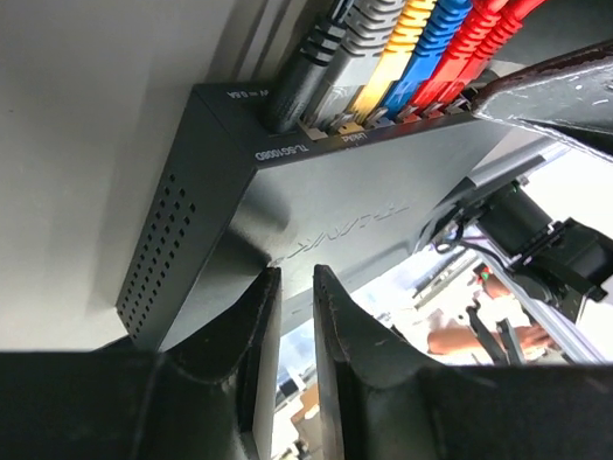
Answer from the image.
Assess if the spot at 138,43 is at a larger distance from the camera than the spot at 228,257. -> No.
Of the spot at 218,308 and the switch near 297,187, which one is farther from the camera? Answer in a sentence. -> Of the pair the switch near 297,187 and the spot at 218,308, the one farther out is the spot at 218,308.
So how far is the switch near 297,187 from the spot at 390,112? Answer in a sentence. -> Measured in 3D, the distance from the switch near 297,187 to the spot at 390,112 is 1.6 in.
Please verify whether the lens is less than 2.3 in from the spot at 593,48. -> No.
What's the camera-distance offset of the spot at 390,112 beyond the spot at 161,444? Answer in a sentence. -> Depth-wise, the spot at 390,112 exceeds the spot at 161,444 by 3.6 in.
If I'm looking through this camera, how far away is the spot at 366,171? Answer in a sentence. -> The spot at 366,171 appears at a camera distance of 5.1 in.
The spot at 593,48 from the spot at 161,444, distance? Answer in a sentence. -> The spot at 593,48 and the spot at 161,444 sit about 5.9 in from each other.
